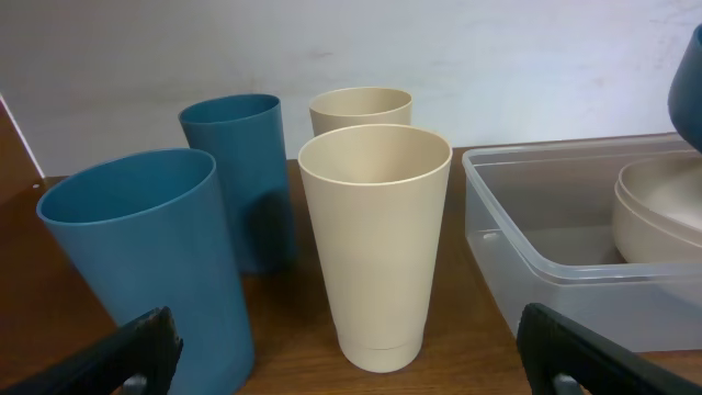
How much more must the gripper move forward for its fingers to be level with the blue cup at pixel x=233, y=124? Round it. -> 8 inches
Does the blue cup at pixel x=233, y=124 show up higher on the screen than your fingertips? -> Yep
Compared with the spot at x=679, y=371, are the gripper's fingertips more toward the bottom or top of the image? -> Top
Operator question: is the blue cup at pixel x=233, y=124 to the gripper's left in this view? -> Yep
